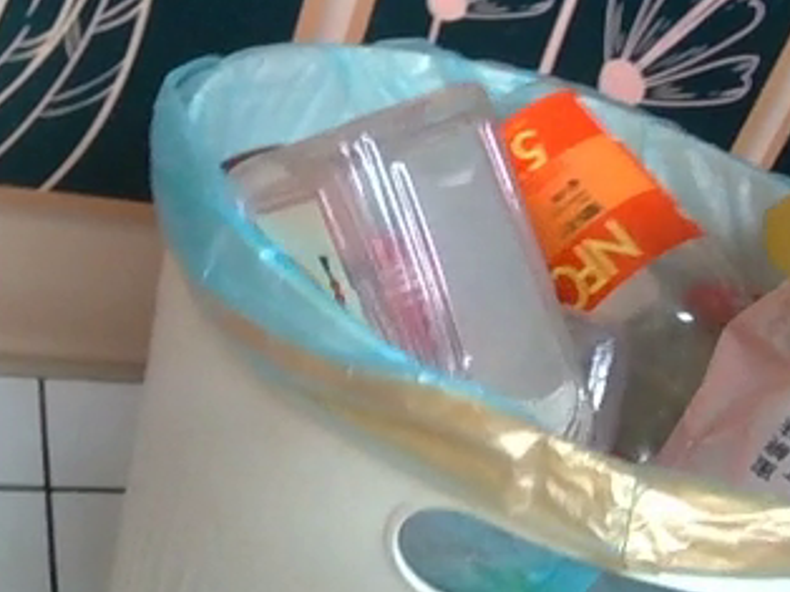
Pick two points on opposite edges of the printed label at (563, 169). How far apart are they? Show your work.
True span ≈ 7.4 cm
Opposite edges: (523, 112), (636, 273)
Span in the image = √((636 − 523)² + (273 − 112)²) = 197 px
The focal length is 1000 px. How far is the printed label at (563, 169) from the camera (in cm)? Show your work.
Depth = focal length × true span ÷ span in the image = 1000 × 7.4 ÷ 197 = 37.6 cm
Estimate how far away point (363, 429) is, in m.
0.222
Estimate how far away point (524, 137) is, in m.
0.369
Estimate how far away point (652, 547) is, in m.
0.208
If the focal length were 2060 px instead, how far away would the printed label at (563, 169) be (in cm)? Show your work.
Depth = focal length × true span ÷ span in the image = 2060 × 7.4 ÷ 197 = 77.4 cm
